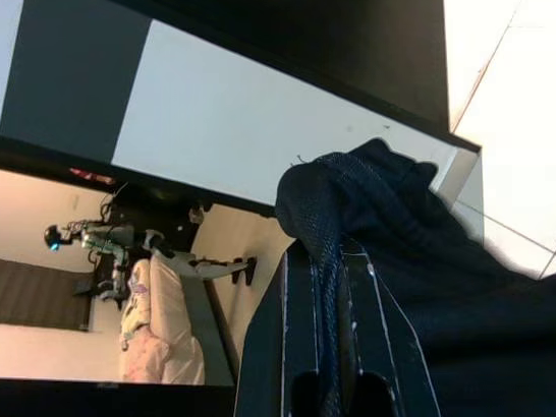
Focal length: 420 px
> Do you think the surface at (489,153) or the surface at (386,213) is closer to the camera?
The surface at (386,213).
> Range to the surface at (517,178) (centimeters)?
Approx. 104.9 cm.
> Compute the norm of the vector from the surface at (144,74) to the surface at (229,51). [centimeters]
Approx. 19.6 cm.
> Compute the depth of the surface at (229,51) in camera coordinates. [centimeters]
Approx. 92.8 cm.
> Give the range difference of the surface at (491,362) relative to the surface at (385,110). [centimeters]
Approx. -98.7 cm.
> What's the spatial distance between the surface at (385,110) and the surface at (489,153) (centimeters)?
Approx. 32.4 cm.
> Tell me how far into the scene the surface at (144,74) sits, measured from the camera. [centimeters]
Approx. 88.7 cm.
